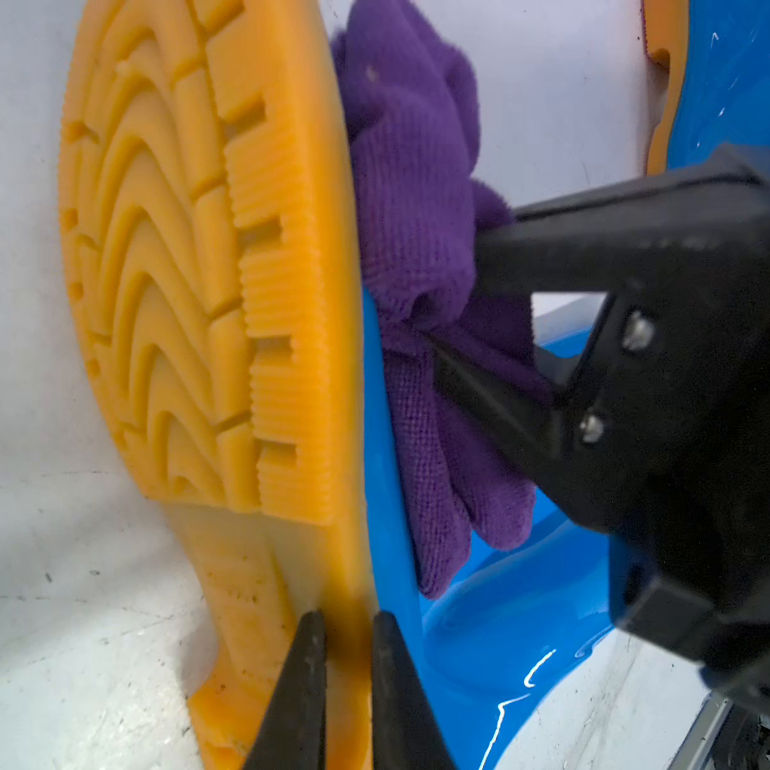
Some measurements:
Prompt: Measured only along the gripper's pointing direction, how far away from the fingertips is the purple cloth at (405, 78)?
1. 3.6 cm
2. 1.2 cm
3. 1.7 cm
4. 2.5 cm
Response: 1

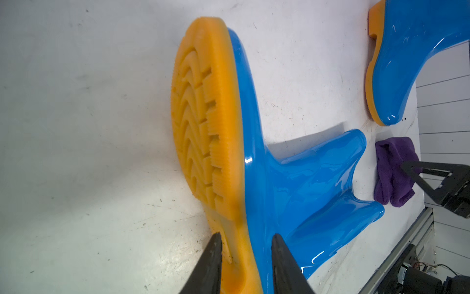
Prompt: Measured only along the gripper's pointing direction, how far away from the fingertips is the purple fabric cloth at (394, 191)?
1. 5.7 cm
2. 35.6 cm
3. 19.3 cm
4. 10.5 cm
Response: 3

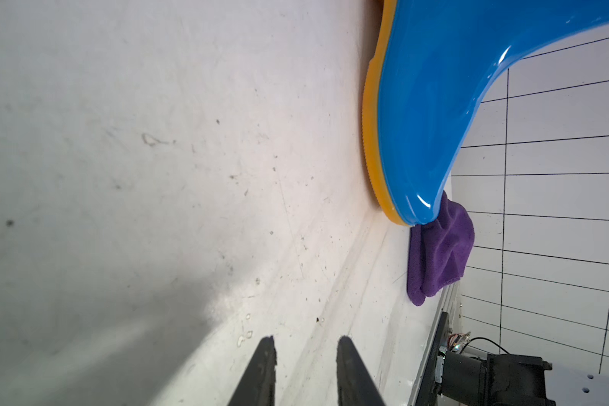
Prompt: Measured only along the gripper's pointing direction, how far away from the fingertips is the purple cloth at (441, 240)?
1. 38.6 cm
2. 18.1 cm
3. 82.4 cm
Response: 2

